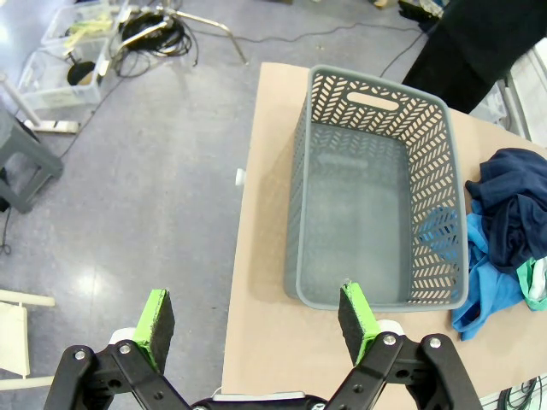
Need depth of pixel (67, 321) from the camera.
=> 106 centimetres
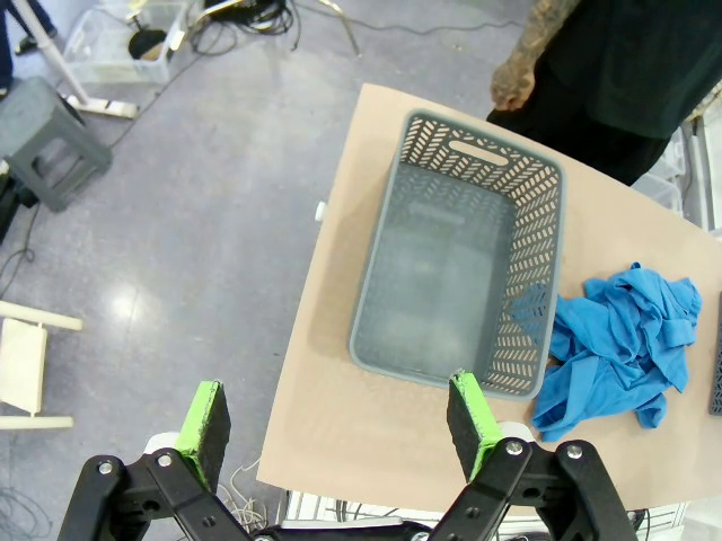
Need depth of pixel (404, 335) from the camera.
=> 53 centimetres
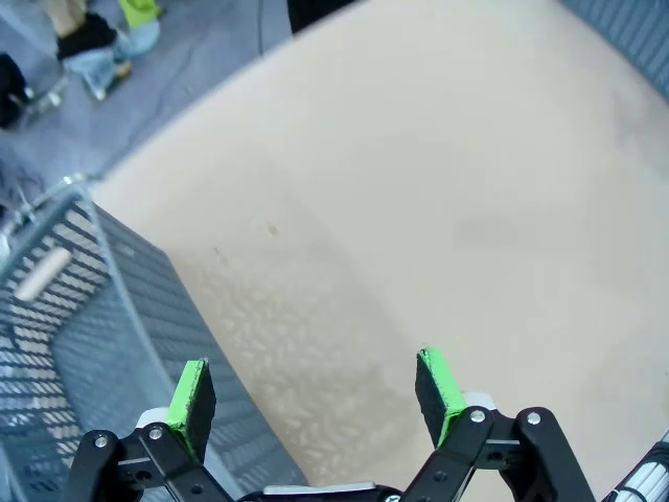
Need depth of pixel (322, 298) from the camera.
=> 33 centimetres
